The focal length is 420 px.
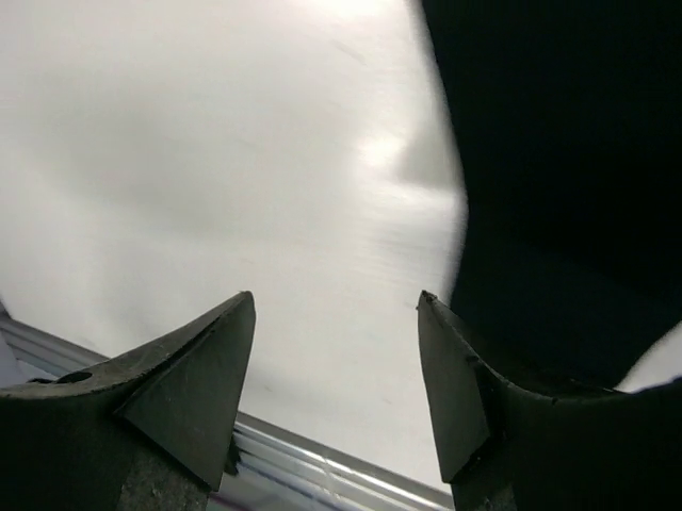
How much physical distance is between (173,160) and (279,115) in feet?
0.28

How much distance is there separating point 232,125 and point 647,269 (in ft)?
0.64

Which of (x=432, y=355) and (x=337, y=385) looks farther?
(x=337, y=385)

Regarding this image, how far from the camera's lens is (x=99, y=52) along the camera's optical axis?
23.0 centimetres

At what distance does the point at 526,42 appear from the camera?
139 mm

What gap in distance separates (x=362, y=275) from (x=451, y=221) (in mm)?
60

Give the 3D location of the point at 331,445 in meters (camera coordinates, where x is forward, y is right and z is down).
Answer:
(0.324, -0.014, 0.149)

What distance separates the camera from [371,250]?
0.21 m

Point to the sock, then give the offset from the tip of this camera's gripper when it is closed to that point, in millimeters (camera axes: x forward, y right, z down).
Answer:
(565, 160), offset (3, 84, -52)

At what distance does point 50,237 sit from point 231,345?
337 millimetres

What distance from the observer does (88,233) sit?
33.2cm

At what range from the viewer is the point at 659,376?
0.580ft

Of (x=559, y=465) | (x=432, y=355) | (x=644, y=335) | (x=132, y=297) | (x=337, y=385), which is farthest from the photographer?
(x=132, y=297)

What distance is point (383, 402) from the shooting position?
0.27 meters

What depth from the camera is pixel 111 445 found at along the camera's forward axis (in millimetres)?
61

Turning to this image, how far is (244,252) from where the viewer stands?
0.26 meters

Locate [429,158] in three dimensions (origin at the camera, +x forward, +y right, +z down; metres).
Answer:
(0.175, 0.034, -0.040)

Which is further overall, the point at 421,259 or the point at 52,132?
the point at 52,132
